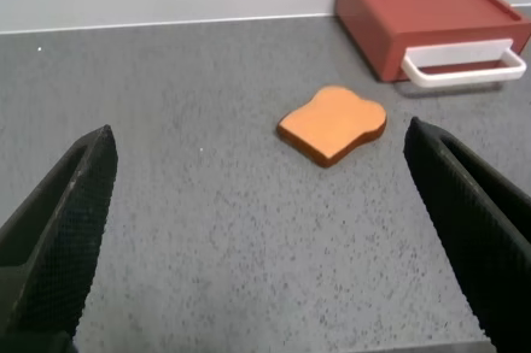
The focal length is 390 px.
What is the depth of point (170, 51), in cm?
62.7
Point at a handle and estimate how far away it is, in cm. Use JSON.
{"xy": [492, 49], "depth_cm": 52.0}
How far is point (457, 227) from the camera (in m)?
0.093
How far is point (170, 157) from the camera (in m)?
0.457
